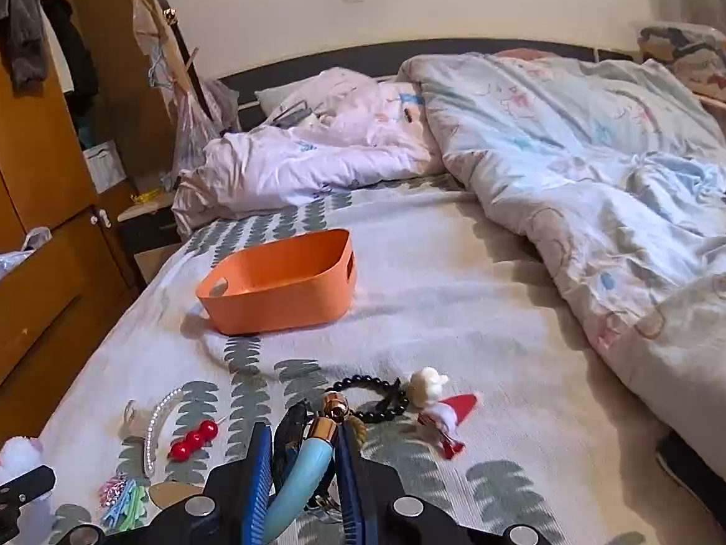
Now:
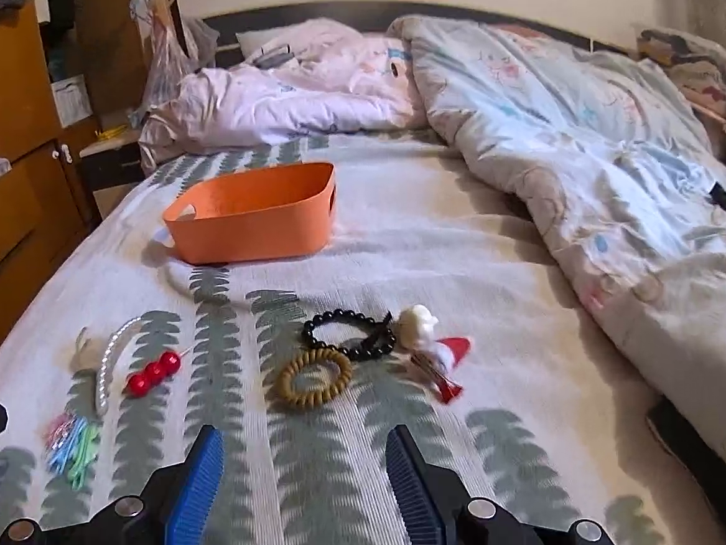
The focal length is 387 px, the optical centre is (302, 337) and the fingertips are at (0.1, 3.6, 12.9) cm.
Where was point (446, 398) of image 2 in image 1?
[449, 454]
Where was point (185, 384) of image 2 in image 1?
[222, 449]
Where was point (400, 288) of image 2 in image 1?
[414, 350]
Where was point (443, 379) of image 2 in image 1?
[446, 437]
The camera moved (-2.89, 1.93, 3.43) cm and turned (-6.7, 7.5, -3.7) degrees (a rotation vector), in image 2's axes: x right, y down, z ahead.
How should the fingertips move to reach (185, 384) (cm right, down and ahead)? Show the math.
Match in image 1: (222, 449)
Lens distortion: small
Corrected for the turn = (222, 449) rotated by (6.7, -7.5, 3.7) degrees = (164, 397)
Shift in x = 164 − 185 = -21 px
Pixels from centre = 164 − 302 = -138 px
Depth = (focal length × move right − pixels from centre × move ahead) ÷ shift = (387 × (-2.89) − (-138) × 3.43) ÷ (-21) = (-1118.43 − (-473.34)) ÷ (-21) = -645.09 ÷ (-21) = 30.7 cm
Right of the camera ≈ -9.7 cm
Down from the camera ≈ 3.9 cm
From the fingertips = (right, down, depth) − fingertips = (-9.7, 3.9, 30.7) − (0.1, 3.6, 12.9) = (-9.8, 0.3, 17.8) cm
Between the fingers? no
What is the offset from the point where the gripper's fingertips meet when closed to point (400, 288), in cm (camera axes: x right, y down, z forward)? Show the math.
Match in image 1: (414, 350)
Lens distortion: small
Corrected for the turn = (414, 350) rotated by (6.7, -7.5, 3.7) degrees = (361, 310)
Shift in x = 361 − 400 = -39 px
Pixels from centre = 361 − 302 = 59 px
Depth = (focal length × move right − pixels from centre × move ahead) ÷ shift = (387 × (-2.89) − 59 × 3.43) ÷ (-39) = (-1118.43 − 202.37) ÷ (-39) = -1320.8 ÷ (-39) = 33.9 cm
Right of the camera ≈ 8.8 cm
Down from the camera ≈ -4.5 cm
From the fingertips = (right, down, depth) − fingertips = (8.8, -4.5, 33.9) − (0.1, 3.6, 12.9) = (8.7, -8.1, 21.0) cm
Between the fingers? no
